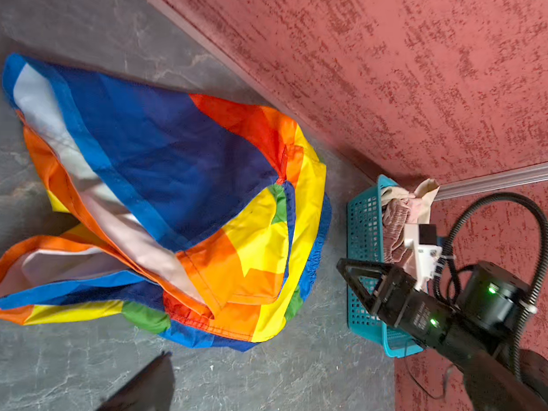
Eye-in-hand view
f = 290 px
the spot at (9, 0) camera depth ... 32.7 centimetres
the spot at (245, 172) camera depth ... 39.6 centimetres
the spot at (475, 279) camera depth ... 32.6 centimetres
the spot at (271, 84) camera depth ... 57.4 centimetres
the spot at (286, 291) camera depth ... 43.5 centimetres
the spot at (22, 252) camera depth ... 28.8 centimetres
